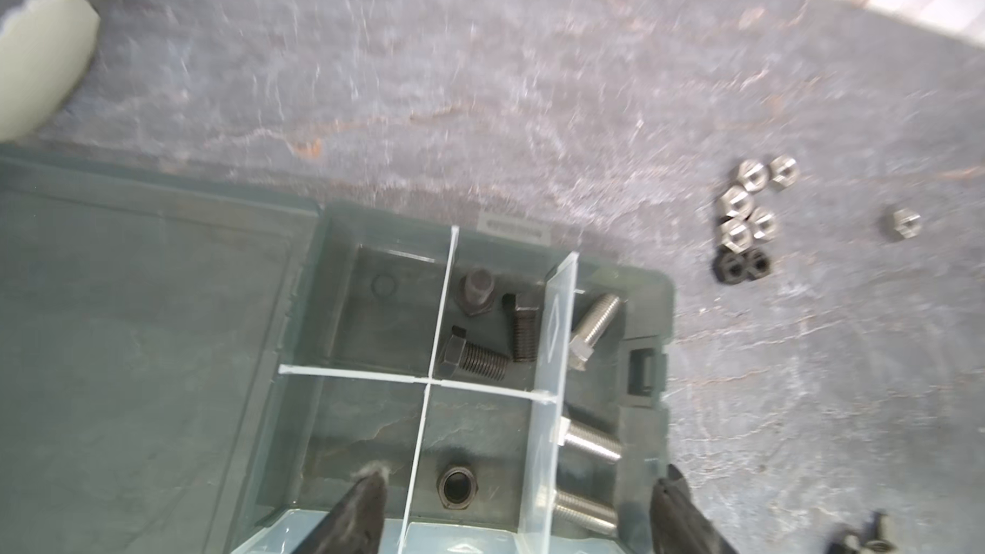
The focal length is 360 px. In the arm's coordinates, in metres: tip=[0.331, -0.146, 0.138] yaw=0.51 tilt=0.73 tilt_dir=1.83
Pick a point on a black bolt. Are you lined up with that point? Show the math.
Black bolt: at (521, 303)
Going straight down, the gripper lands at: (467, 431)
Offset right in the picture ≈ 0.028 m
Offset up in the picture ≈ 0.069 m
Picture right, in the arm's axes = (cos(yaw), sin(yaw)) = (cos(0.51), sin(0.51)) = (0.873, 0.488)
Picture up, in the arm's axes = (-sin(yaw), cos(yaw)) = (-0.488, 0.873)
Move = offset right · picture right + offset up · picture up = 0.028 · (0.873, 0.488) + 0.069 · (-0.488, 0.873) = (-0.009, 0.074) m
Goal = tip + move = (0.331, -0.146) + (-0.009, 0.074) = (0.322, -0.072) m
Length of the move = √((-0.009)² + 0.074²) = 0.075 m
Lined up (within 0.02 m)? 0.075 ≥ 0.02, so no
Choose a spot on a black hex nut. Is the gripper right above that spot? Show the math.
Black hex nut: at (759, 262)
Going straight down, the gripper lands at: (467, 431)
Offset right in the picture ≈ 0.219 m
Offset up in the picture ≈ 0.108 m
Picture right, in the arm's axes = (cos(yaw), sin(yaw)) = (cos(0.51), sin(0.51)) = (0.873, 0.488)
Picture up, in the arm's axes = (-sin(yaw), cos(yaw)) = (-0.488, 0.873)
Move = offset right · picture right + offset up · picture up = 0.219 · (0.873, 0.488) + 0.108 · (-0.488, 0.873) = (0.138, 0.201) m
Goal = tip + move = (0.331, -0.146) + (0.138, 0.201) = (0.469, 0.055) m
Length of the move = √(0.138² + 0.201²) = 0.244 m
Lined up (within 0.02 m)? 0.244 ≥ 0.02, so no
